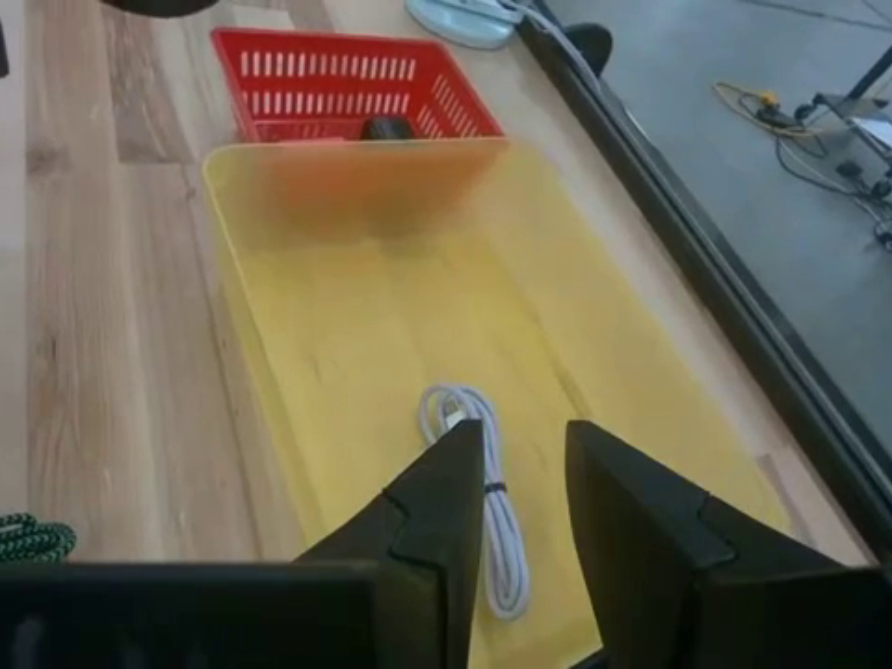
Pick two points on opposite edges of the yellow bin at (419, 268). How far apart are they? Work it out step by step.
True size ≈ 20.2 cm
Edges: (287, 486), (612, 263)
Size in pixels = √((612 − 287)² + (486 − 263)²) = 394 px
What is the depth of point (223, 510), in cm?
25.0
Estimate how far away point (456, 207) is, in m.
0.384
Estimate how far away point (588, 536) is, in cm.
9.1
